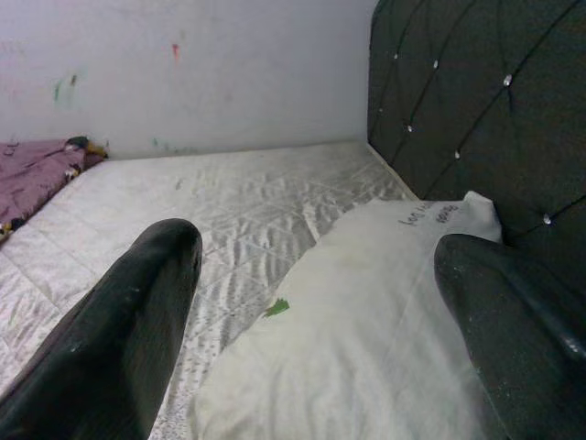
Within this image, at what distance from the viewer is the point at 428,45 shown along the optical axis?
0.873 m

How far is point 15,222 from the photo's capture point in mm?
1004

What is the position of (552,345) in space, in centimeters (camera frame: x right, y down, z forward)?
(4.2, 2.1, 6.0)

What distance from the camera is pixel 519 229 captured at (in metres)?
0.619

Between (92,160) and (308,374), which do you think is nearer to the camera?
(308,374)

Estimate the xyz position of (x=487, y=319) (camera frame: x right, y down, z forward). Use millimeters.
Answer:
(40, 21, 78)

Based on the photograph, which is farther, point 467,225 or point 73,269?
point 73,269

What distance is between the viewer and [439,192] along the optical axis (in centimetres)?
88.7

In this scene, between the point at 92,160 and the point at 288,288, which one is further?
the point at 92,160

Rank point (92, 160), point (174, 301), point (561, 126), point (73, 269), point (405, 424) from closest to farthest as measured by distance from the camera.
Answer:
1. point (174, 301)
2. point (405, 424)
3. point (561, 126)
4. point (73, 269)
5. point (92, 160)

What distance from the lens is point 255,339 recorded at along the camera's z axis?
46.3 cm

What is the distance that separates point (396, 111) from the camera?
110.9cm

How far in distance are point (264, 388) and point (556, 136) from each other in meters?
0.521

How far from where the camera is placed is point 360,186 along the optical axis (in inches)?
43.66

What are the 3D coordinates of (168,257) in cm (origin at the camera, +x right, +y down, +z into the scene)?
(-2.7, 0.8, 7.9)

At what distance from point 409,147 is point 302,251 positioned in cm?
45.8

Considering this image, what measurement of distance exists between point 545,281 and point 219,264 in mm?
774

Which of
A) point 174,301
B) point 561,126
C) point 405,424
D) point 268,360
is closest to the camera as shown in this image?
point 174,301

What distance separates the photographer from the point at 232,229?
0.934 m

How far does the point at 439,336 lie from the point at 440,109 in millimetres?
607

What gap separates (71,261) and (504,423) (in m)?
0.950

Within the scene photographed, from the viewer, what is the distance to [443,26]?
2.643 ft

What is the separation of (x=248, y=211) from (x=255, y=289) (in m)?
0.328
